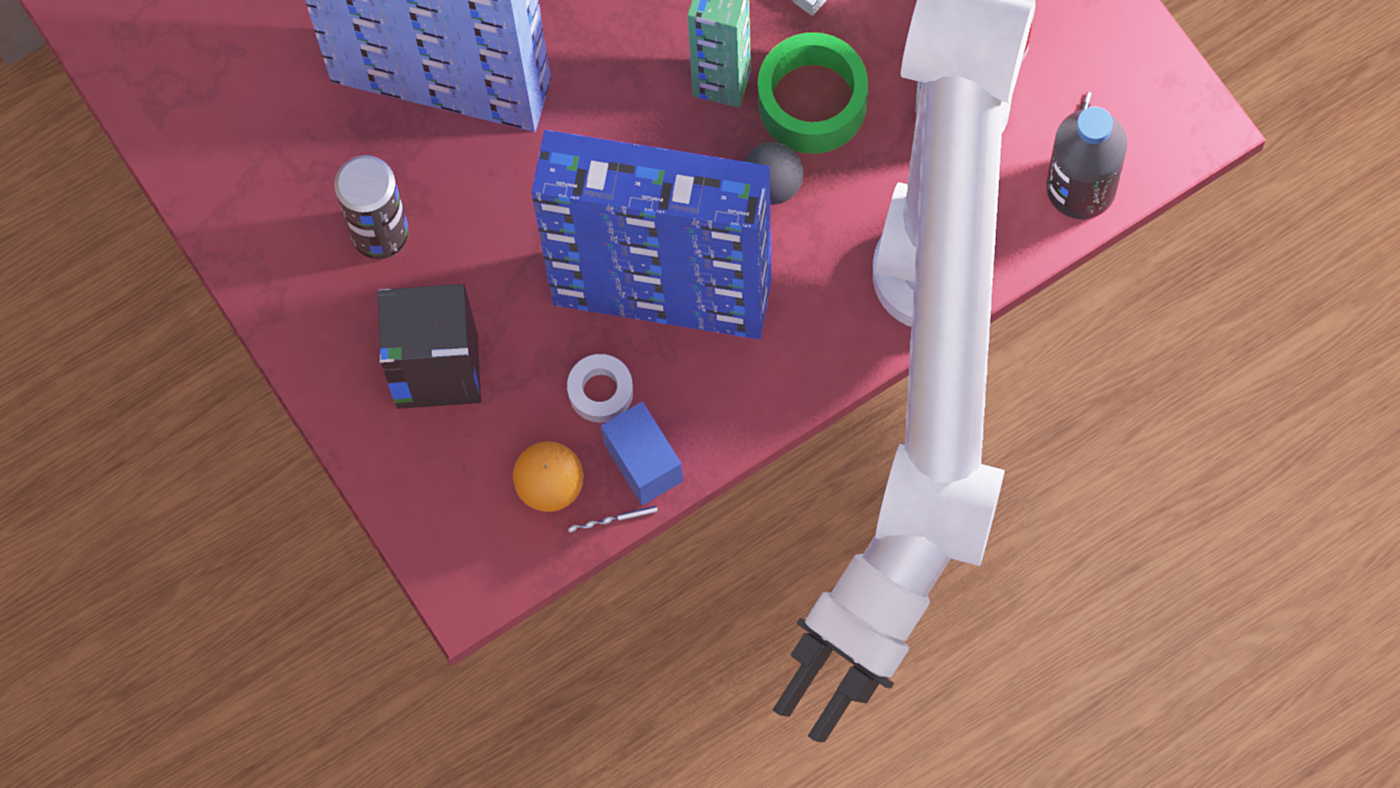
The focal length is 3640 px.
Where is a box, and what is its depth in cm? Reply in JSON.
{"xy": [654, 233], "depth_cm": 307.0}
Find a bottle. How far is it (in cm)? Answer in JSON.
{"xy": [1086, 163], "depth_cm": 320.7}
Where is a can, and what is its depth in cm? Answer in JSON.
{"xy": [372, 207], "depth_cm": 320.0}
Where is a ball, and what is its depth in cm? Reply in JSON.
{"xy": [780, 169], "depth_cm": 328.4}
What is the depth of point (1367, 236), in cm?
430.2
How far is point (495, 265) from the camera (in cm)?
332.1
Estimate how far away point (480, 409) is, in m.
3.280
